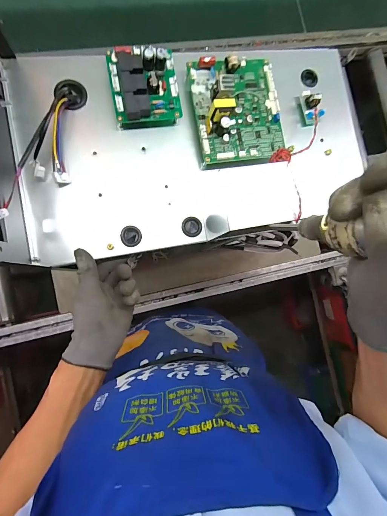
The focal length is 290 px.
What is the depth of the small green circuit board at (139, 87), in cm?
40.4
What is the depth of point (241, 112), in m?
0.393
